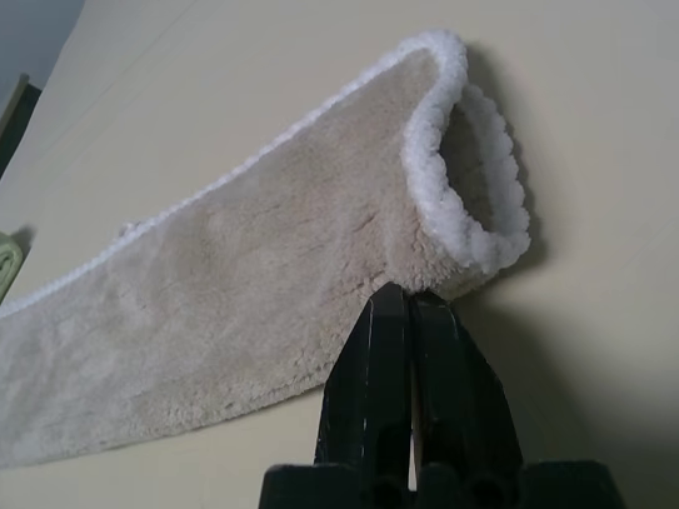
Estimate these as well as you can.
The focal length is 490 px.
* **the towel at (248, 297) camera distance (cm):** 18.2
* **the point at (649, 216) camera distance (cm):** 11.0
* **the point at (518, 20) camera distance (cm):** 16.6
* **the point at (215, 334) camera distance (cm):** 18.7
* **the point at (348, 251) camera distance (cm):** 15.6
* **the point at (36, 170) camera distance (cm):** 66.7
